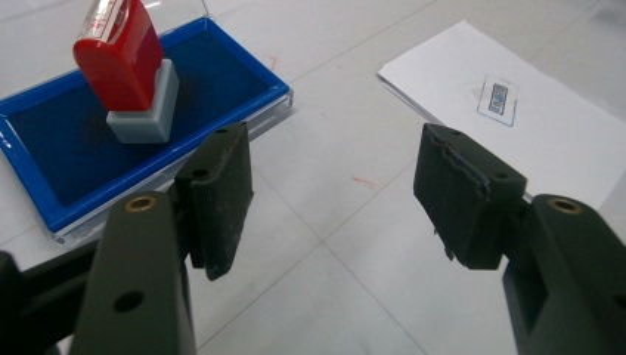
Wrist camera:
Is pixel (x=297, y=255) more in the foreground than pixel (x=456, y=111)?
yes
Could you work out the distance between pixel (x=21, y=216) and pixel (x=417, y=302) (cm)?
approx. 18.8 centimetres
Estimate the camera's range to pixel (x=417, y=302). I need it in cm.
approx. 14.6 centimetres
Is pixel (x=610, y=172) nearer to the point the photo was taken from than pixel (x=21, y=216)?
no
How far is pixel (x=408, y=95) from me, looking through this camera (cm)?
approx. 21.0 centimetres
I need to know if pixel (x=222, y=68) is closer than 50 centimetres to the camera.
yes
